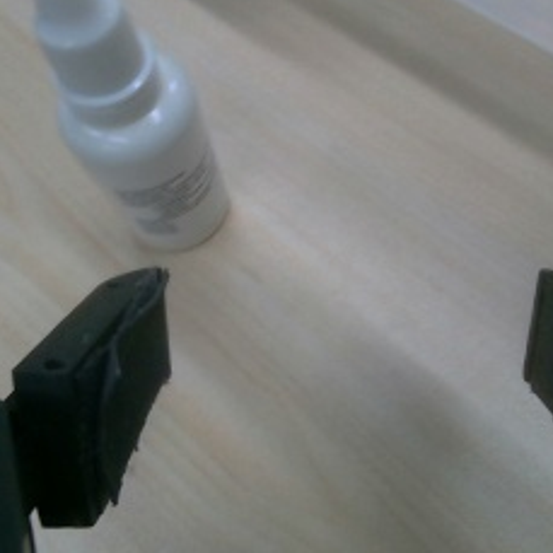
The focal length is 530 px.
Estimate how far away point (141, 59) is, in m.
0.10
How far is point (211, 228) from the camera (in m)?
0.15
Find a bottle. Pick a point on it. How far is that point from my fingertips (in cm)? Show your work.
Where the fingertips would meet: at (340, 293), depth ≈ 11.2 cm
Bottle: at (138, 119), depth ≈ 10.5 cm
Forward = object depth − fingertip depth = 10.5 − 11.2 = -0.7 cm
Right of the fingertips ≈ -4.1 cm
Down from the fingertips ≈ -3.5 cm
Straight-line distance = √(forward² + right² + down²) = √((-0.7)² + (-4.1)² + (-3.5)²) = 5.4 cm
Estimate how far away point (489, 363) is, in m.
0.14
